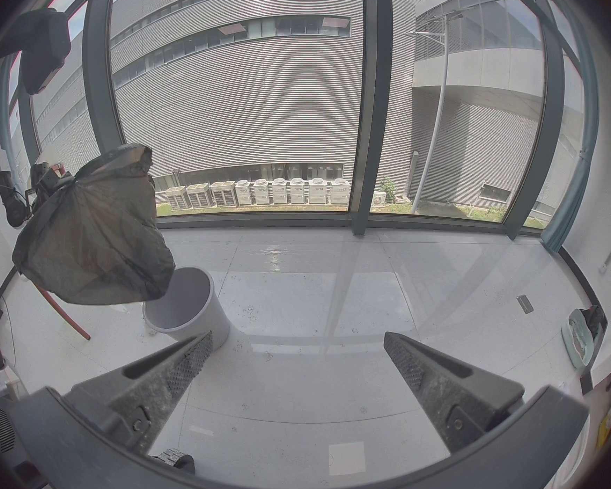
**Can you tell me which is farther away, the spot at pixel (249,150) or the spot at pixel (319,326)?**
the spot at pixel (249,150)

**How far from the camera would you say the spot at pixel (231,295) is?**
about 70.7 cm

**What's the distance to the spot at pixel (233,224) from the camera position?**
about 104.7 cm

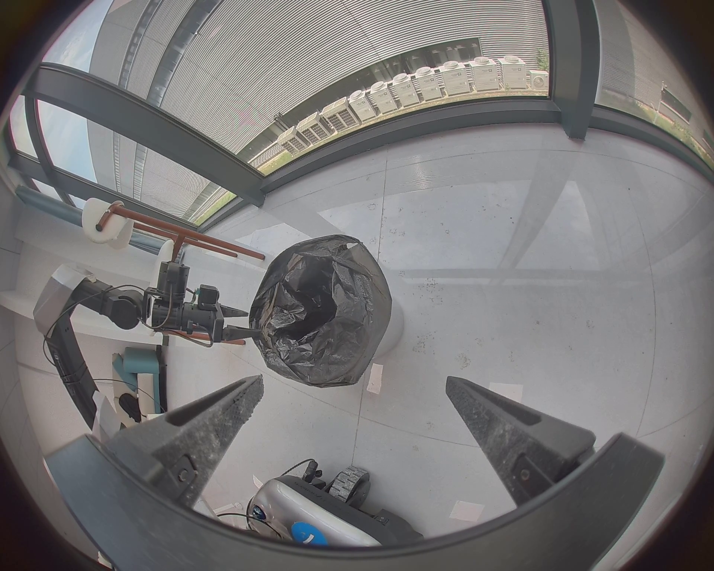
**Can you tell me which is farther away, the spot at pixel (459,192) or the spot at pixel (366,277)?**
the spot at pixel (459,192)

**How far from the camera would you say the spot at pixel (248,206) is?**
about 114.4 cm

**What's the distance to the spot at pixel (277,114) from the camera position?**
about 58.5 cm

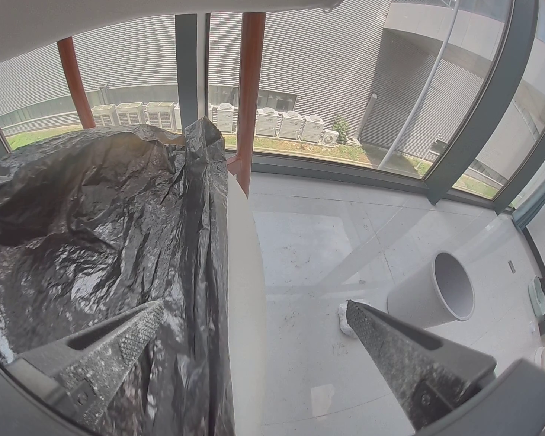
**Can you tell me which is farther away, the spot at pixel (291,208) or the spot at pixel (180,61)?**
the spot at pixel (291,208)

**How far from the camera would you say the spot at pixel (248,116) is?**
about 26.0 cm

**What's the distance to the spot at pixel (328,364) from the camera position?**
about 48.2 cm

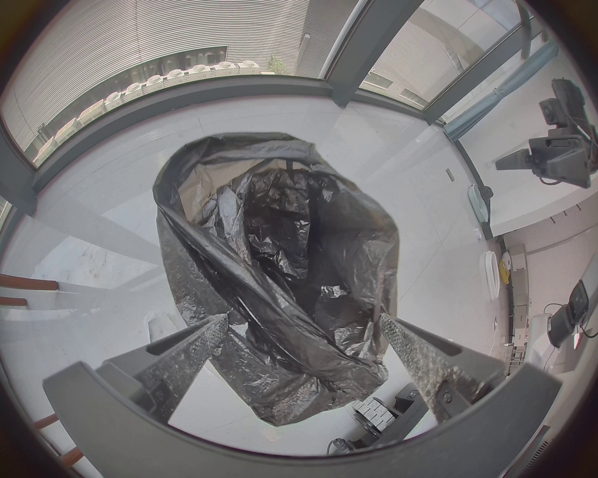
**Can you tell me which is farther away, the spot at pixel (411,244) or the spot at pixel (175,125)?**
the spot at pixel (411,244)

**How far from the camera would you say the spot at pixel (389,246) is?**
about 12.7 cm

**What's the distance to the spot at pixel (430,207) from the camera position?**
about 68.6 cm

